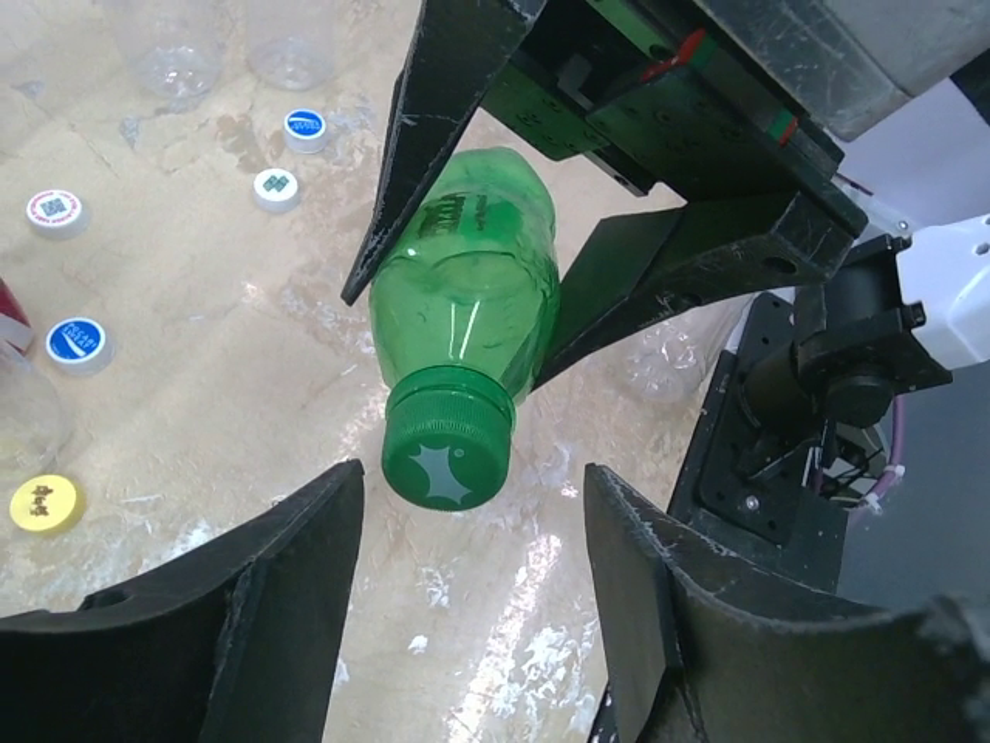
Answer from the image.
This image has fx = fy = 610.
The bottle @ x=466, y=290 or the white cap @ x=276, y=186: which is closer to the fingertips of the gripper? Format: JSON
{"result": "bottle"}
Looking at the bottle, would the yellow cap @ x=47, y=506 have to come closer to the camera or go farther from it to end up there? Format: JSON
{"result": "closer"}
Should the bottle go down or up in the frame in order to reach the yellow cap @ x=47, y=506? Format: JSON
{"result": "down"}
